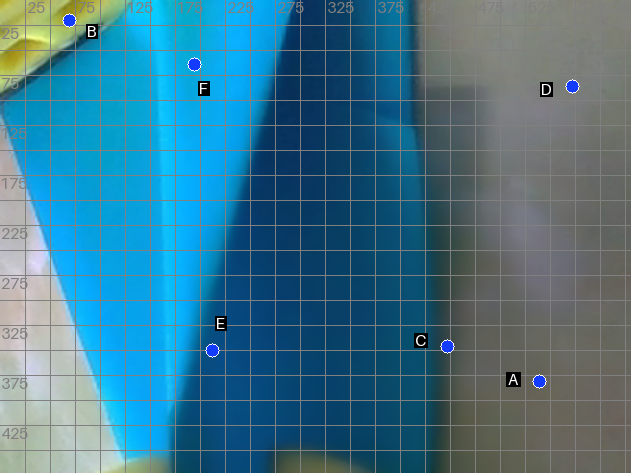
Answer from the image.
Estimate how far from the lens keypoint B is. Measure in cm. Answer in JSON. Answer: {"estimate_cm": 11.1}
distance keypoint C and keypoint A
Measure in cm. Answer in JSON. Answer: {"estimate_cm": 1.0}
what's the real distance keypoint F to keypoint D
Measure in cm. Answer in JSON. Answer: {"estimate_cm": 4.4}
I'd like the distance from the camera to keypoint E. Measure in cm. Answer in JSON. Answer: {"estimate_cm": 9.9}
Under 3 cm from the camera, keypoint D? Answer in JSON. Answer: {"estimate": false}
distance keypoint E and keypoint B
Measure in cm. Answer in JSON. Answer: {"estimate_cm": 4.9}
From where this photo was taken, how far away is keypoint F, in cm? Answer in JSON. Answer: {"estimate_cm": 9.8}
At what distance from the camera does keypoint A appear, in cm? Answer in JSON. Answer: {"estimate_cm": 8.0}
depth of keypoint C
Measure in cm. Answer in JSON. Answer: {"estimate_cm": 8.7}
